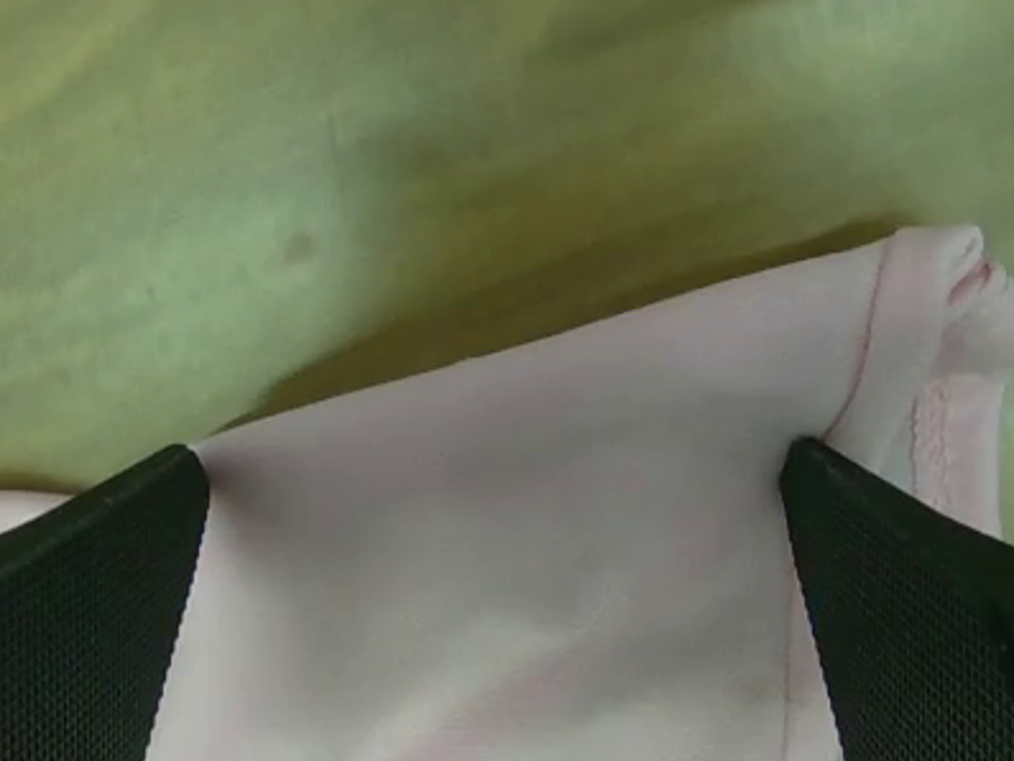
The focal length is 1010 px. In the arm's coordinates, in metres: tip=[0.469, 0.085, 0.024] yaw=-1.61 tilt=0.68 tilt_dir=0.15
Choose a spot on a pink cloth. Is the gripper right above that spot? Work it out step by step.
Pink cloth: pixel (496, 693)
Where the gripper would land: (490, 462)
Offset right in the image ≈ 0.001 m
Offset up in the image ≈ -0.040 m
Image right, in the arm's axes = (cos(yaw), sin(yaw)) = (cos(-1.61), sin(-1.61)) = (-0.039, -0.999)
Image up, in the arm's axes = (-sin(yaw), cos(yaw)) = (0.999, -0.039)
Move = offset right × image right + offset up × image up = 0.001 × (-0.039, -0.999) + (-0.040) × (0.999, -0.039) = (-0.040, 0.001) m
New position = tip + move = (0.469, 0.085) + (-0.040, 0.001) = (0.429, 0.086) m
Distance to move = √((-0.040)² + 0.001²) = 0.040 m
Lined up (within 0.02 m)? 0.040 ≥ 0.02, so no
